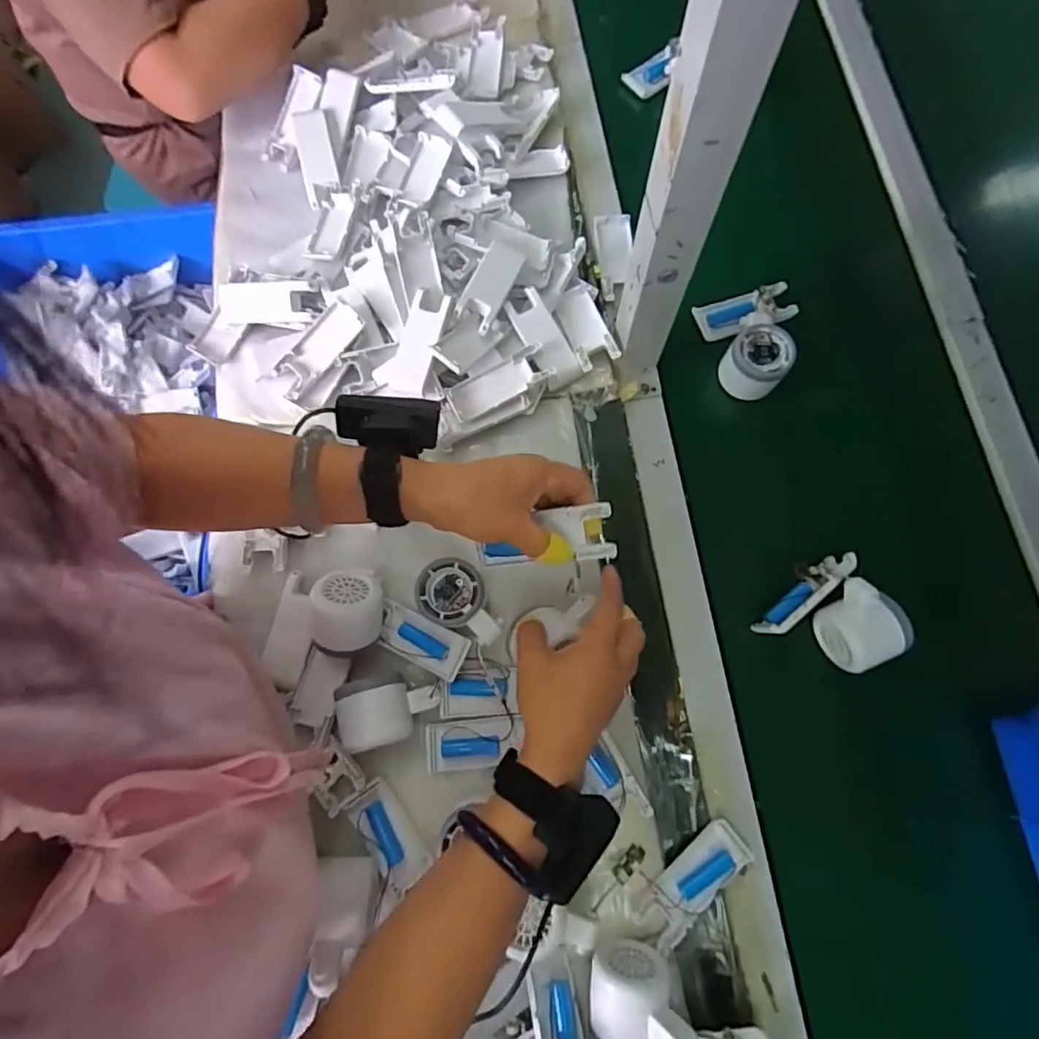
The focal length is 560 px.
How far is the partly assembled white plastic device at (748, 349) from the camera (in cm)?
56.9
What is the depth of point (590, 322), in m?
0.561
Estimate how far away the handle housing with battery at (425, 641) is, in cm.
50.0
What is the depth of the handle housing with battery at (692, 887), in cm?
45.9
